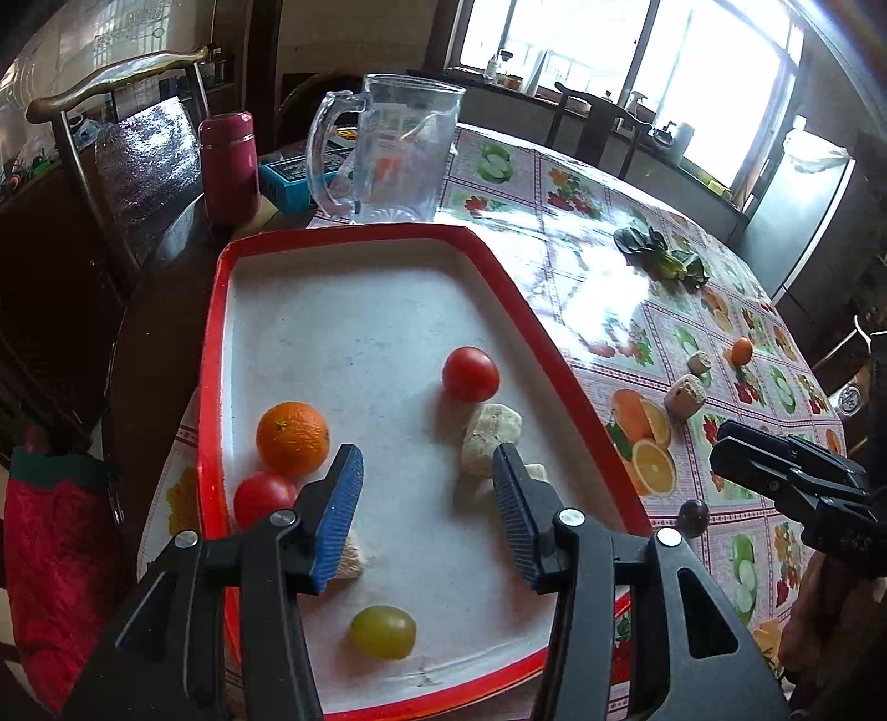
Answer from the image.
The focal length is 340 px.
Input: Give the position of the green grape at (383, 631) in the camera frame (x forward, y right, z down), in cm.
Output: (10.4, -1.7, 10.6)
